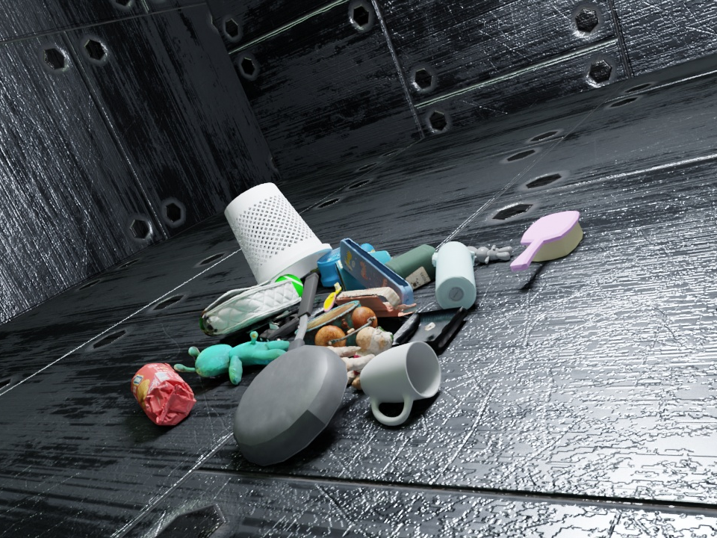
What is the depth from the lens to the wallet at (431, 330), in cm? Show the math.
Opposite edges: (394, 334), (460, 327)
Real size parallel to the image plane ≈ 9.9 cm
Size in pixels = √((460 − 394)² + (334 − 327)²) = 66 px
Focal length ≈ 690 px
Depth = focal length × real size / size in pixels = 690 × 9.9 / 66 = 103.5 cm
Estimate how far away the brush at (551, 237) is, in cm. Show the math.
Opposite edges: (512, 261), (582, 238)
Real size parallel to the image plane ≈ 12.5 cm
Size in pixels = √((582 − 512)² + (261 − 238)²) = 74 px
Depth = focal length × real size / size in pixels = 690 × 12.5 / 74 = 116.6 cm
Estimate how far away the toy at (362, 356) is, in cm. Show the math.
Opposite edges: (345, 364), (392, 336)
Real size parallel to the image plane ≈ 7.8 cm
Size in pixels = √((392 − 345)² + (364 − 336)²) = 55 px
Depth = focal length × real size / size in pixels = 690 × 7.8 / 55 = 97.9 cm
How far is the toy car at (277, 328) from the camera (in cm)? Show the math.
Opposite edges: (259, 336), (298, 322)
Real size parallel to the image plane ≈ 7.9 cm
Size in pixels = √((298 − 259)² + (336 − 322)²) = 41 px
Depth = focal length × real size / size in pixels = 690 × 7.9 / 41 = 133.0 cm
